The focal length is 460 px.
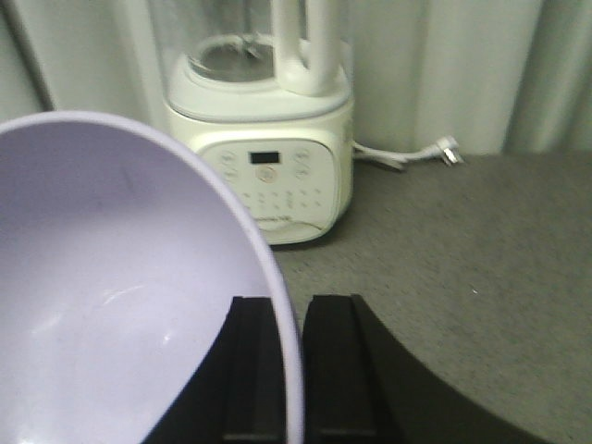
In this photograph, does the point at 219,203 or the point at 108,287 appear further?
the point at 108,287

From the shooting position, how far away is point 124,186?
14.2cm

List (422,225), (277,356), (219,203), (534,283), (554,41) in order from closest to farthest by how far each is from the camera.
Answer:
(277,356)
(219,203)
(534,283)
(422,225)
(554,41)

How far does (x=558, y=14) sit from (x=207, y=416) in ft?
2.294

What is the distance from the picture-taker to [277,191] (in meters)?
0.480

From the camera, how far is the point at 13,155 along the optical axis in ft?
0.427

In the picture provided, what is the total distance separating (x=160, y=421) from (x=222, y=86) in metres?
0.431

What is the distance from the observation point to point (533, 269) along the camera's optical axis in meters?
0.517

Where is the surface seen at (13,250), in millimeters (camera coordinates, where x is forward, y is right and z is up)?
(150, -92, -14)

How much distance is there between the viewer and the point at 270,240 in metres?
0.518

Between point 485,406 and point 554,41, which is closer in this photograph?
point 485,406

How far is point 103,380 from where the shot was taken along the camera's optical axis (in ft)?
0.507

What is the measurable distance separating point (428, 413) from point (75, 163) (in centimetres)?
11.6

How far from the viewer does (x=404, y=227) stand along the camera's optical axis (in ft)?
1.880

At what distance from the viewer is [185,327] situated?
15.6 centimetres

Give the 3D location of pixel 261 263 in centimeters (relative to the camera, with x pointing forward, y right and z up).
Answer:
(10.3, -0.8, -1.2)

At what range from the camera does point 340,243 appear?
0.552 meters

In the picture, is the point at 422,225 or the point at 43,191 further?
the point at 422,225

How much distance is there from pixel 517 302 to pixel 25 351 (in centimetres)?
45.7

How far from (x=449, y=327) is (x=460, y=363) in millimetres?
40

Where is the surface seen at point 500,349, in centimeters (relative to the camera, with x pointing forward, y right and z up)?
(43.8, 19.0, -13.2)

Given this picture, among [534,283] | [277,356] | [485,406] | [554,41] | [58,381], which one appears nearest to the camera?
[277,356]

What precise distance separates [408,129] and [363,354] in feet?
2.050
